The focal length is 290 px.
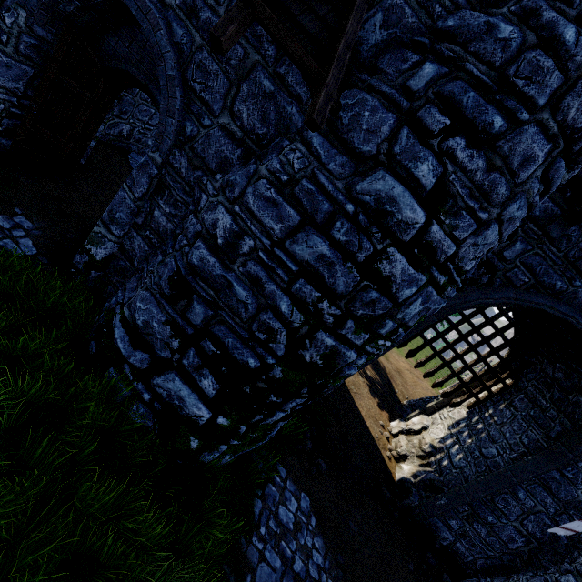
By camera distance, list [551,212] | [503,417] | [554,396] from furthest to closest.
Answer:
1. [503,417]
2. [554,396]
3. [551,212]

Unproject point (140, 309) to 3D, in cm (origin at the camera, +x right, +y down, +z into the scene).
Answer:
(-239, 30, 462)

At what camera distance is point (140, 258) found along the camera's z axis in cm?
528

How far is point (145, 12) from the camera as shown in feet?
13.5

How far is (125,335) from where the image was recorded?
4.70 m

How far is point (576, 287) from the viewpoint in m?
6.48

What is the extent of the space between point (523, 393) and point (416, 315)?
8559 millimetres

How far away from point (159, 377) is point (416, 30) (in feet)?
19.2

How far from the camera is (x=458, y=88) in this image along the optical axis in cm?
319

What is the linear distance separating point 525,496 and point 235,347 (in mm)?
9452

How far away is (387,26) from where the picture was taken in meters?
3.53

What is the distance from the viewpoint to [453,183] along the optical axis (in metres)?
3.38

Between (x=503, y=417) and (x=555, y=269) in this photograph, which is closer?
(x=555, y=269)

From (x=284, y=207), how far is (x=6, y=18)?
552 cm

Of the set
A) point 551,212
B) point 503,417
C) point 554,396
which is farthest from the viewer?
point 503,417

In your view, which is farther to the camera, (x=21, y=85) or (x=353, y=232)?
(x=21, y=85)

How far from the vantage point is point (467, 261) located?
390cm

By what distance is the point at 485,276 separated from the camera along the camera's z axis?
22.6ft

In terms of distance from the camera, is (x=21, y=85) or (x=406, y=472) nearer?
(x=21, y=85)

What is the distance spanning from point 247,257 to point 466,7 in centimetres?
384

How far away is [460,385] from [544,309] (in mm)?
5047

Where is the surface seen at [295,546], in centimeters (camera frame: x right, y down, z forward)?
(7, 469, 533)

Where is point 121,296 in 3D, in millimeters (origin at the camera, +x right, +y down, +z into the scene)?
(-3014, 89, 5172)
